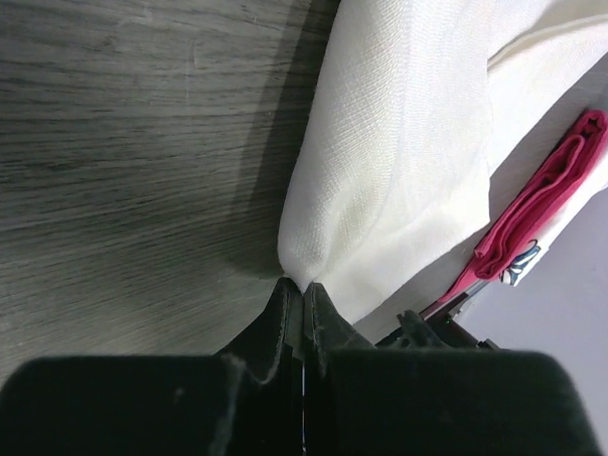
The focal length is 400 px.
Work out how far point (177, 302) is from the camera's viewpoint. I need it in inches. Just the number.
5.6
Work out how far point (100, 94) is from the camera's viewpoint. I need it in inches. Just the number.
3.2
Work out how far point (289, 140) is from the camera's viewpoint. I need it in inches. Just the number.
5.2
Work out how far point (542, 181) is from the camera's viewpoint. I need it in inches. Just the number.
17.8
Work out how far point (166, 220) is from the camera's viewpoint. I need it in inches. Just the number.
4.6
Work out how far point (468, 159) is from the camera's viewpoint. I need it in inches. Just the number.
8.5
